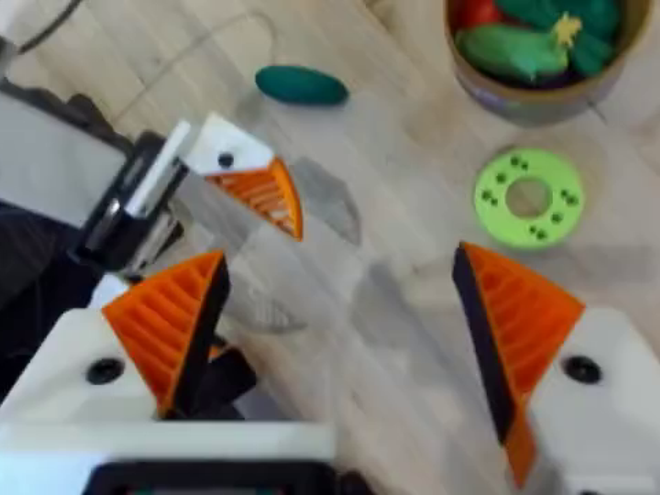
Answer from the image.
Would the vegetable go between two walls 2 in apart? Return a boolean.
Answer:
true
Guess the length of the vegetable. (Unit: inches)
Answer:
3.6 in
